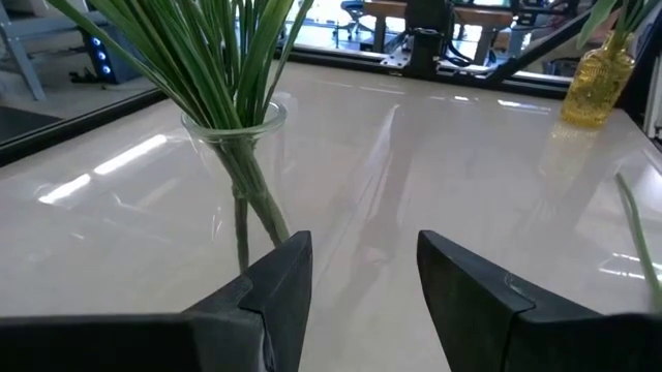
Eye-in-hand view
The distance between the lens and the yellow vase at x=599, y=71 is 0.53 m.
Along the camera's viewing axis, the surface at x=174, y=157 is 0.44 m out.
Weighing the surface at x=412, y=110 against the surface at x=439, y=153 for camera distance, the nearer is the surface at x=439, y=153.
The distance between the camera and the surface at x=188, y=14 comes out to 0.10 m.
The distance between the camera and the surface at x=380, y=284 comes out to 0.28 m.
